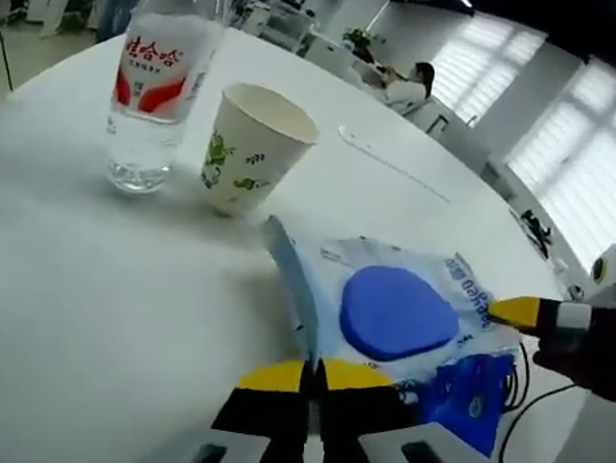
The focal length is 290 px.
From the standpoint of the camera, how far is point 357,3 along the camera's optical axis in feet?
14.009

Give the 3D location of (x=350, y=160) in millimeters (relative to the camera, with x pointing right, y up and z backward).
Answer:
(63, 105, -411)

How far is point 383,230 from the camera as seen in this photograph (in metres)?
0.324

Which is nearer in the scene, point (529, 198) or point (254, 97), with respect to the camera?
point (254, 97)

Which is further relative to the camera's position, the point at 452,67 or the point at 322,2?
the point at 322,2

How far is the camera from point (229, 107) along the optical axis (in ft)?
0.507

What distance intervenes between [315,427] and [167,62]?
211 mm

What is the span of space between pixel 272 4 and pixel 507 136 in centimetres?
295.6

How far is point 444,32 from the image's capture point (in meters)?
3.666

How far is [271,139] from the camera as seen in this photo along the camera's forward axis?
6.28 inches

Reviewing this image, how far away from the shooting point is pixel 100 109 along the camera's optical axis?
0.679ft

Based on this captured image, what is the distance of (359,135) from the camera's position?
1.725ft

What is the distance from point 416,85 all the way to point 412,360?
241.8cm

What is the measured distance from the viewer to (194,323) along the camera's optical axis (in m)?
0.144

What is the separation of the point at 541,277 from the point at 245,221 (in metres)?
1.056

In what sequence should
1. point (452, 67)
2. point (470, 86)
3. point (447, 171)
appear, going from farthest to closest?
point (452, 67) > point (470, 86) > point (447, 171)

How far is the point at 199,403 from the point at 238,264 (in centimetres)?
9.6

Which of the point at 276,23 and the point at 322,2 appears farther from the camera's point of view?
the point at 322,2

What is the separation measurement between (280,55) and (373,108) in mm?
330

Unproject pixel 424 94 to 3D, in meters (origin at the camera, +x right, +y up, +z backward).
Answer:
(0.960, 1.136, -2.027)

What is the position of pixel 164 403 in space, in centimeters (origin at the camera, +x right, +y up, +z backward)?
(-7.0, -8.3, -10.7)

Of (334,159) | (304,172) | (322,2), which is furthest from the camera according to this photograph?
(322,2)

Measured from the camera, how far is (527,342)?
35.7cm
